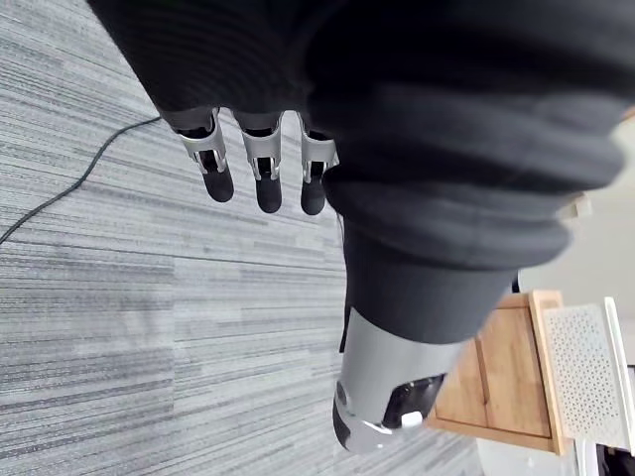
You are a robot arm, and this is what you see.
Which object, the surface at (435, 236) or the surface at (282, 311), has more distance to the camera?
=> the surface at (282, 311)
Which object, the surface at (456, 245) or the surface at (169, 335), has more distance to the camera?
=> the surface at (169, 335)
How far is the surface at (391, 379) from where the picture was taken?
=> 7.5 cm
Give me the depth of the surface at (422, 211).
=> 6.1 cm
